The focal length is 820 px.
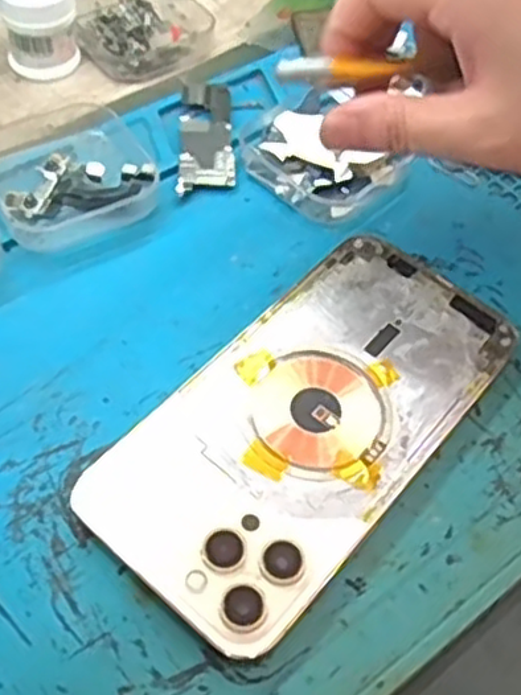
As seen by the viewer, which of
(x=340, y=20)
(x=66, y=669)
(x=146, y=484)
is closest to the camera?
(x=66, y=669)

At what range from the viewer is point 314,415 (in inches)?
11.03

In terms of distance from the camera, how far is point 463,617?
0.252 m

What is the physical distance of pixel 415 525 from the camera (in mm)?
269

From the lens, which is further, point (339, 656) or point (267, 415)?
point (267, 415)

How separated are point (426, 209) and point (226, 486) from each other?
15.7 cm

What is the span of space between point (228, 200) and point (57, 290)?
82 millimetres

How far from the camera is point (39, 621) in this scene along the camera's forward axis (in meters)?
0.241

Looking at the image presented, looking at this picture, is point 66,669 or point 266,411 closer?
point 66,669

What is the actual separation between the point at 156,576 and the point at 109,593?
1.7 cm

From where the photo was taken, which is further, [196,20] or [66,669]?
[196,20]

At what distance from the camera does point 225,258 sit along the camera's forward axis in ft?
1.076

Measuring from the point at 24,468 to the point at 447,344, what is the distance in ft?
0.505

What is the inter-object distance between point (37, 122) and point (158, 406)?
16.7 cm

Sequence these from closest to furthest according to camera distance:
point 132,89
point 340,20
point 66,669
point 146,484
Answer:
point 66,669 → point 146,484 → point 340,20 → point 132,89

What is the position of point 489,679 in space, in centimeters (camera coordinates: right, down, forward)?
(6.7, 9.6, 24.5)

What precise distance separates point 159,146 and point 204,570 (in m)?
0.191

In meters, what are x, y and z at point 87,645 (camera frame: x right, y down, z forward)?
(-0.049, 0.085, 0.239)

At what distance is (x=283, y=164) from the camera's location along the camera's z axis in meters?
0.349

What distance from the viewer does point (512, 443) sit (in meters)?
0.288

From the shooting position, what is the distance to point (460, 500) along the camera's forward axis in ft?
0.900

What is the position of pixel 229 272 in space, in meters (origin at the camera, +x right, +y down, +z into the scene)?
(-0.012, -0.030, 0.324)

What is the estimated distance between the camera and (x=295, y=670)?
0.788 ft
